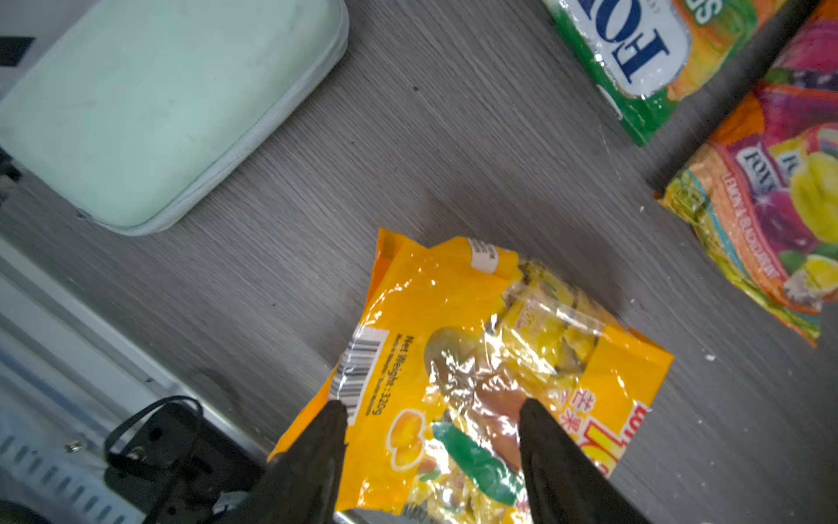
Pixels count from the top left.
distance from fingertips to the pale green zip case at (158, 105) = 17.7 cm
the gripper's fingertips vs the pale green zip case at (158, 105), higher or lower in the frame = lower
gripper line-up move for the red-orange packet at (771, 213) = right: 19.4 cm / up: 3.2 cm
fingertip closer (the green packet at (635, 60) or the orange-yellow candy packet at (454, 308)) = the orange-yellow candy packet
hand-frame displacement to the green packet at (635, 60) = right: 10.9 cm / up: 10.3 cm / forward: 11.6 cm
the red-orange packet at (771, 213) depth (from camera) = 16.4 cm
